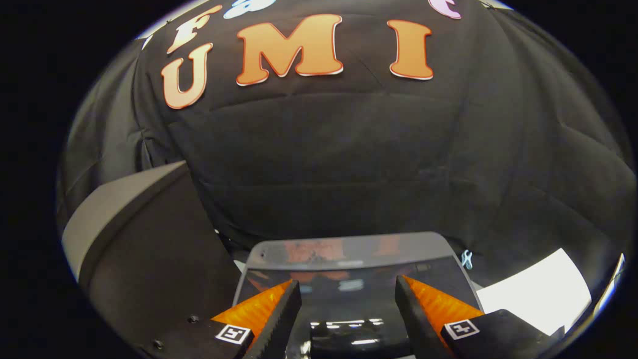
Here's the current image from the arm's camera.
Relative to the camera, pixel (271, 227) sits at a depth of 102.5 centimeters.
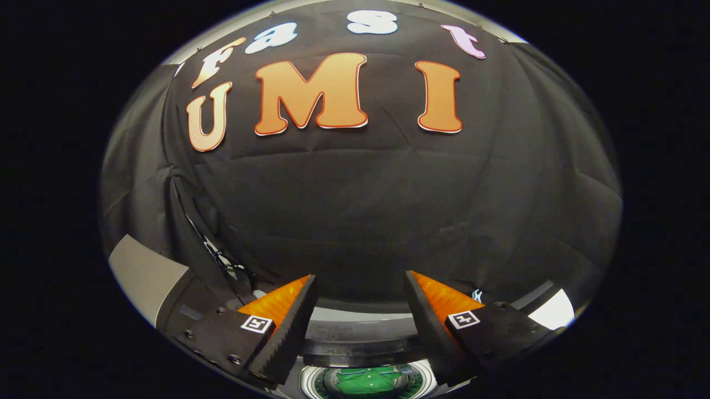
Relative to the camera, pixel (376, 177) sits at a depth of 59.0 centimeters.
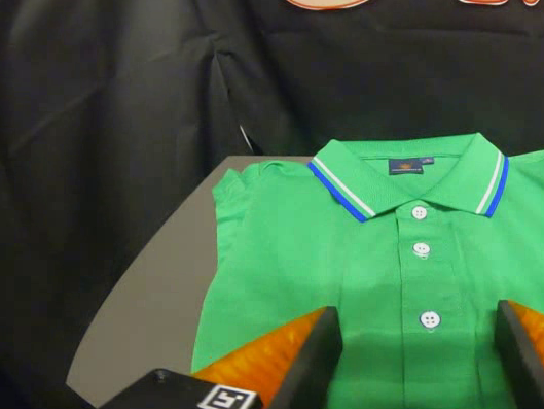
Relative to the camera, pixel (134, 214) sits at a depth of 96.7 centimeters.
